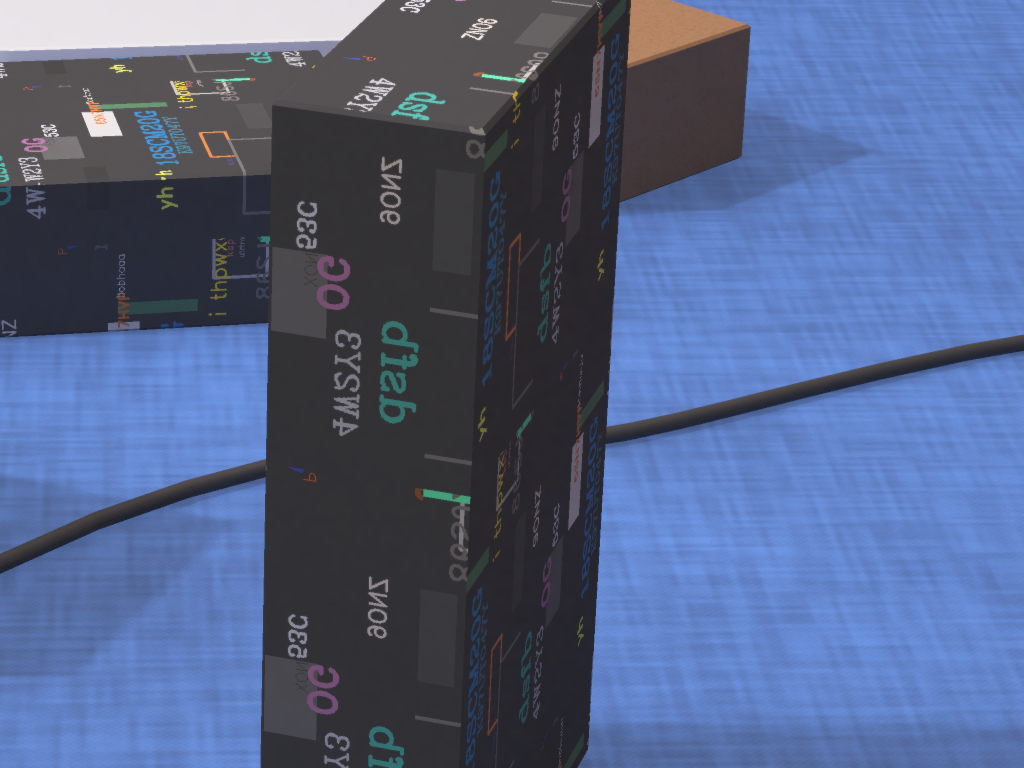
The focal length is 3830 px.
The point at (x=856, y=366) lies at roughly 0.931 m from the camera.
The distance separating the point at (x=630, y=498) and the point at (x=312, y=271) is roughly 0.246 m.
Of the point at (x=127, y=301) and the point at (x=326, y=139), the one in front from the camera's view is the point at (x=326, y=139).
